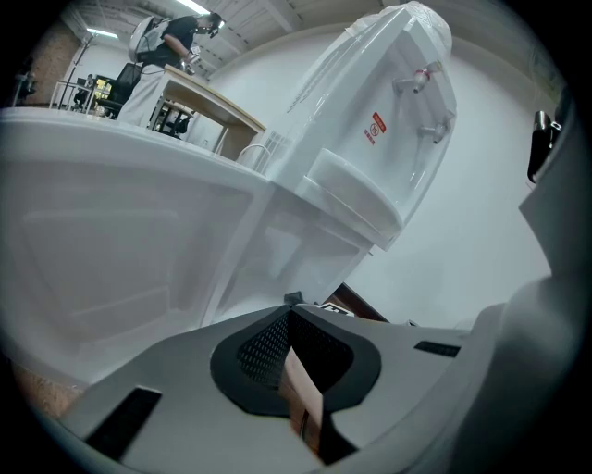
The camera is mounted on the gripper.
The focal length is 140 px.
the surface at 176,195 depth (from camera) = 3 inches
the surface at 362,280 camera depth = 29 inches
the surface at 220,170 / the surface at 362,280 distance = 33 inches
the surface at 226,272 distance from lens = 7 inches
